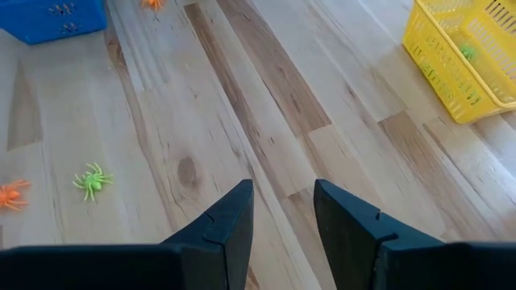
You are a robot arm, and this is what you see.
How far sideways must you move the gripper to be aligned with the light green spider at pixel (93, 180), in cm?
Left: 16.4 centimetres.

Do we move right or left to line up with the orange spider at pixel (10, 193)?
Left.

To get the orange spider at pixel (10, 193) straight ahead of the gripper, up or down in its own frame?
Down.

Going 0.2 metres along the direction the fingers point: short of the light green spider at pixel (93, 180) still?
No.

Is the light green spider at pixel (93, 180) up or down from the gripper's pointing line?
Down.

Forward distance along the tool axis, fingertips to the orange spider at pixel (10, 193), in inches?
About 4.0 inches.

